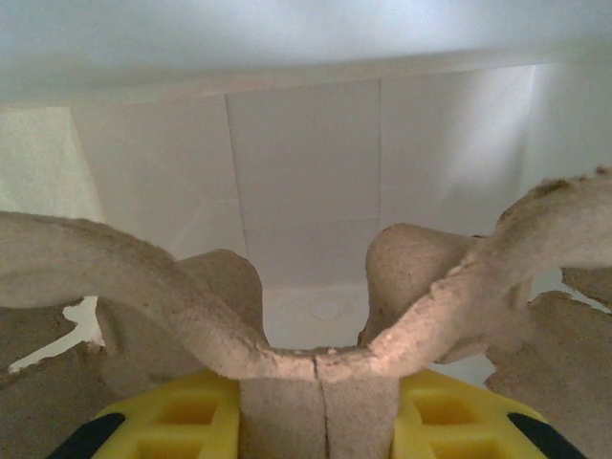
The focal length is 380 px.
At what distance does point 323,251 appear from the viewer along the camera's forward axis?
20.3 centimetres

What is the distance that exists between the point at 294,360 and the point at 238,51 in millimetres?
143

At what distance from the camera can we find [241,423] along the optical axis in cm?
6.3

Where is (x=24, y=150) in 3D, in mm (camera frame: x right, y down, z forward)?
(-134, -39, 175)

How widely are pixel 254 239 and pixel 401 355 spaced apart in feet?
0.470

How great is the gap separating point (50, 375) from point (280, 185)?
0.122 m

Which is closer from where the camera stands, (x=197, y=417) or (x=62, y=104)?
(x=197, y=417)

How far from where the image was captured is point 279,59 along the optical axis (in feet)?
0.534

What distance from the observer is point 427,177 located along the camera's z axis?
187mm

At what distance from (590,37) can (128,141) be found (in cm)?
21.3

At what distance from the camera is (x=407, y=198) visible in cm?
19.1

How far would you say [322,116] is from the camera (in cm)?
17.3

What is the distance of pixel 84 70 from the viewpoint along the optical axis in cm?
16.2

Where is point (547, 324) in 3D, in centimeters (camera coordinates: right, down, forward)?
(6.6, 2.5, 10.2)

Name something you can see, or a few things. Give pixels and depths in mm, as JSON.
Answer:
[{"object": "grey pulp cup carrier", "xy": [320, 406], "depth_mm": 61}]

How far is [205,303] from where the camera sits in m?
0.063

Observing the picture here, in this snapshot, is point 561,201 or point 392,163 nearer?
point 561,201
